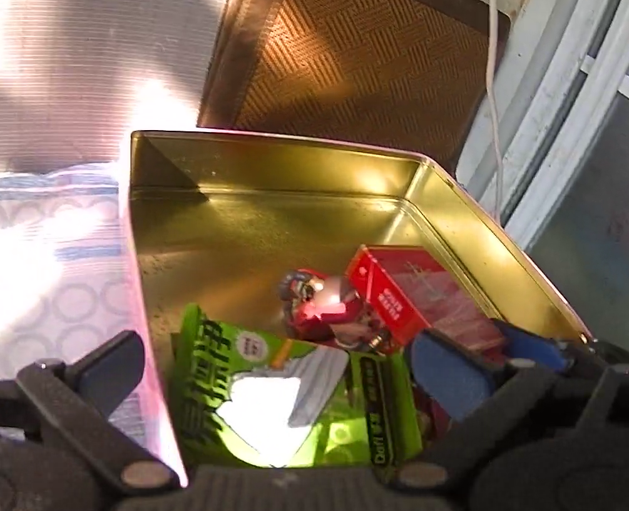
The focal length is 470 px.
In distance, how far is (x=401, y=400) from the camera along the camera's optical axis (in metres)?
0.247

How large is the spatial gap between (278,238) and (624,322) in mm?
425

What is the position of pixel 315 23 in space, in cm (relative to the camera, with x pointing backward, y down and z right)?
(-35.8, -19.4, 0.3)

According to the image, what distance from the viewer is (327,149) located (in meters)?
0.433

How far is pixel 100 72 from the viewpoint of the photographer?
0.316 meters

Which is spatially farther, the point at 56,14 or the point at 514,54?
the point at 514,54

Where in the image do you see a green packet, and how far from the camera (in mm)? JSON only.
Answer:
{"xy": [293, 398], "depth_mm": 220}

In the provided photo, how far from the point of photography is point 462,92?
513 millimetres

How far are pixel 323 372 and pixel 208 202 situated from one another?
224 millimetres

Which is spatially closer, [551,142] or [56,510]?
[56,510]

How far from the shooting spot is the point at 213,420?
0.193 meters

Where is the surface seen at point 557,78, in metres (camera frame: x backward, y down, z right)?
(-0.518, -0.224, 0.322)

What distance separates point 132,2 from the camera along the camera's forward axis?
290 millimetres

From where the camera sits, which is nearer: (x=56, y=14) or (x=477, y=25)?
(x=56, y=14)

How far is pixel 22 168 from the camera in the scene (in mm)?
330

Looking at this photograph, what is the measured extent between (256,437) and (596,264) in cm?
48.8

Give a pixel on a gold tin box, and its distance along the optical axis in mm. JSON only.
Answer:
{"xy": [274, 161], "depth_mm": 421}

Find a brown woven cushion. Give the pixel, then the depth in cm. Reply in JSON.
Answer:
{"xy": [355, 48], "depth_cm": 39.5}

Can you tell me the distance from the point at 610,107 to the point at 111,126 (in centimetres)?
53.5

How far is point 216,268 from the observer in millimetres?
356
